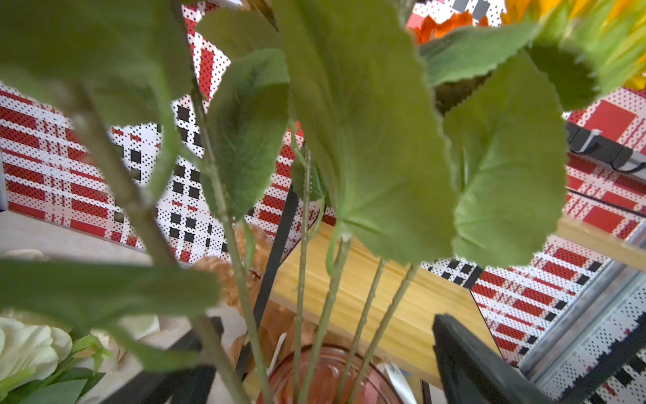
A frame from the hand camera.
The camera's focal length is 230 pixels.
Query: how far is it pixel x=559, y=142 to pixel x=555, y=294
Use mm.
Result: 628
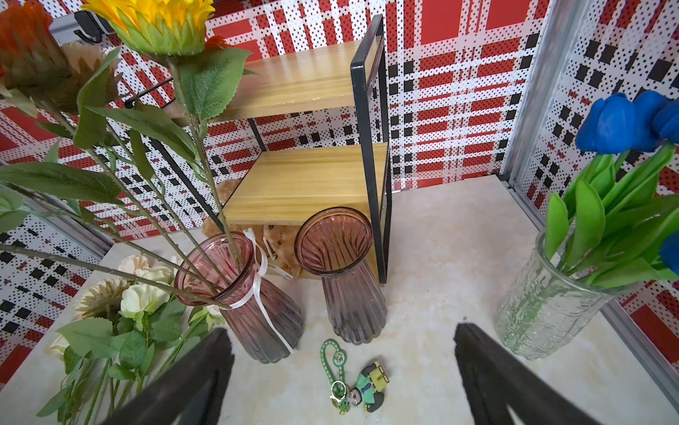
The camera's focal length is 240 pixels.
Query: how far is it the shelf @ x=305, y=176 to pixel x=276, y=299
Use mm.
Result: 211
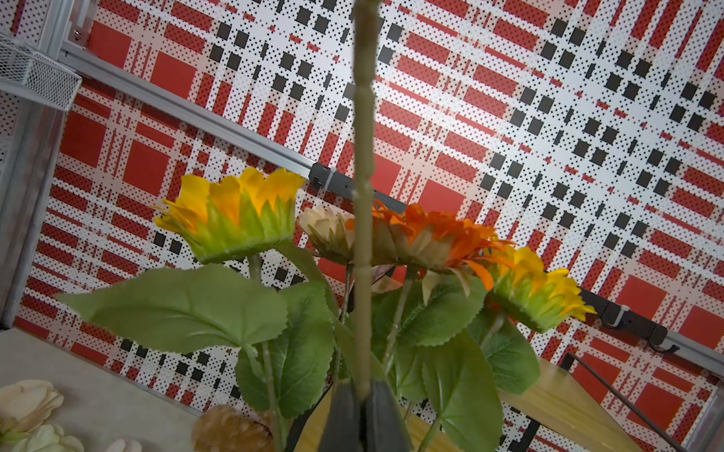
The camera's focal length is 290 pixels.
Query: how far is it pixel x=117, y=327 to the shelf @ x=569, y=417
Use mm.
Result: 338
